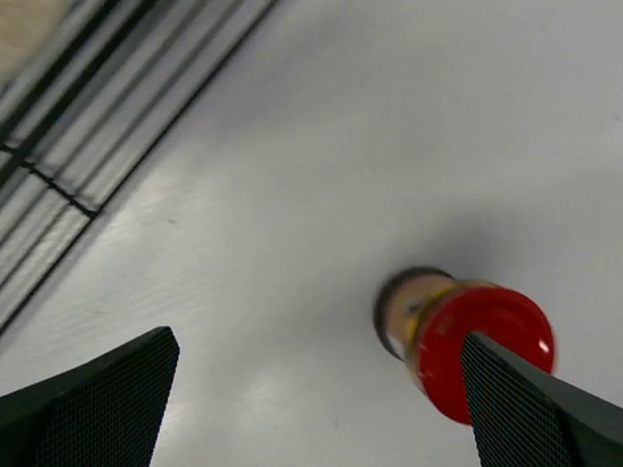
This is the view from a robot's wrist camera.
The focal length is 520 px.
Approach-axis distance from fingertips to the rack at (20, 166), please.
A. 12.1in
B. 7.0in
B. 7.0in
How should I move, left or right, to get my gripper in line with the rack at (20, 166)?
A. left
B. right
A. left
